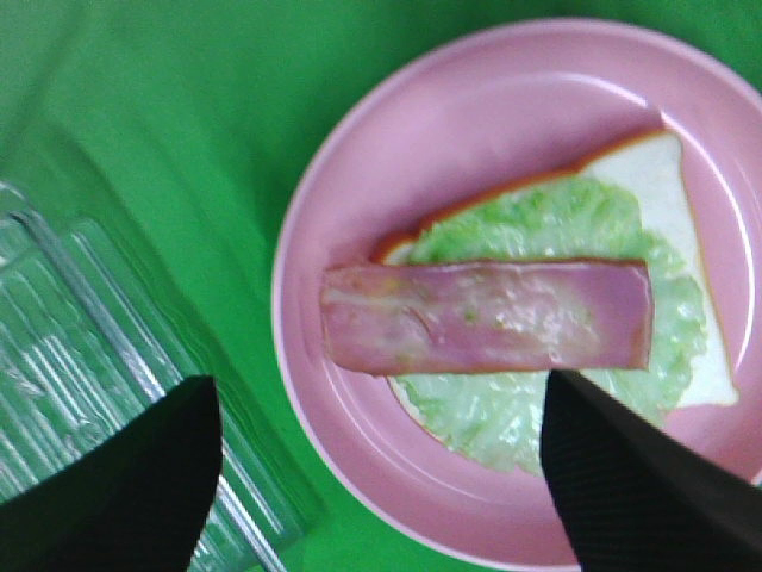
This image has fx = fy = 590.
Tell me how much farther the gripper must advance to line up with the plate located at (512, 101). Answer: 12.9 cm
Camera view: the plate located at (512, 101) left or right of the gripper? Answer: Right
